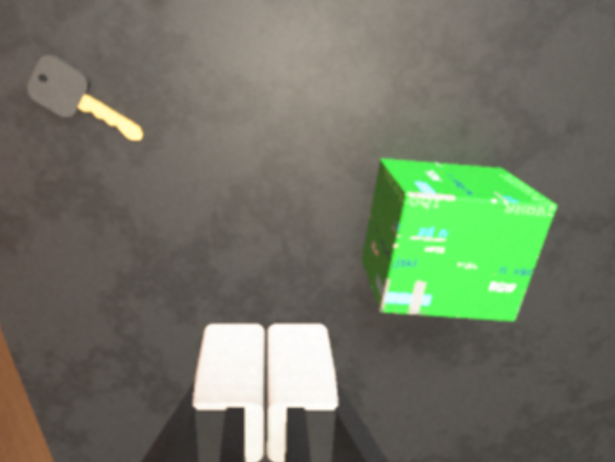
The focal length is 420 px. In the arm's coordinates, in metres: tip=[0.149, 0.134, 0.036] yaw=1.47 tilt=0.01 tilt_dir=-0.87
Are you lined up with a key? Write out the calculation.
Key: at (72, 93)
Where the gripper would land: (269, 141)
Error right in the picture ~ -0.089 m
Error up in the picture ~ 0.023 m
Picture right, in the arm's axes = (cos(yaw), sin(yaw)) = (cos(1.47), sin(1.47)) = (0.101, 0.995)
Picture up, in the arm's axes = (-sin(yaw), cos(yaw)) = (-0.995, 0.101)
Move = error right * picture right + error up * picture up = -0.089 * (0.101, 0.995) + 0.023 * (-0.995, 0.101) = (-0.032, -0.086) m
Target = tip + move = (0.149, 0.134) + (-0.032, -0.086) = (0.117, 0.048) m
Length of the move = sqrt((-0.032)**2 + (-0.086)**2) = 0.092 m
Lined up (within 0.02 m)? 0.092 >= 0.02, so no
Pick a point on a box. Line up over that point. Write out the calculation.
Box: at (452, 239)
Where the gripper would land: (269, 141)
Error right in the picture ~ 0.075 m
Error up in the picture ~ -0.028 m
Picture right, in the arm's axes = (cos(yaw), sin(yaw)) = (cos(1.47), sin(1.47)) = (0.101, 0.995)
Picture up, in the arm's axes = (-sin(yaw), cos(yaw)) = (-0.995, 0.101)
Move = error right * picture right + error up * picture up = 0.075 * (0.101, 0.995) + (-0.028) * (-0.995, 0.101) = (0.035, 0.072) m
Target = tip + move = (0.149, 0.134) + (0.035, 0.072) = (0.184, 0.206) m
Length of the move = sqrt(0.035**2 + 0.072**2) = 0.080 m
Already lined up (within 0.02 m)? 0.080 >= 0.02, so no
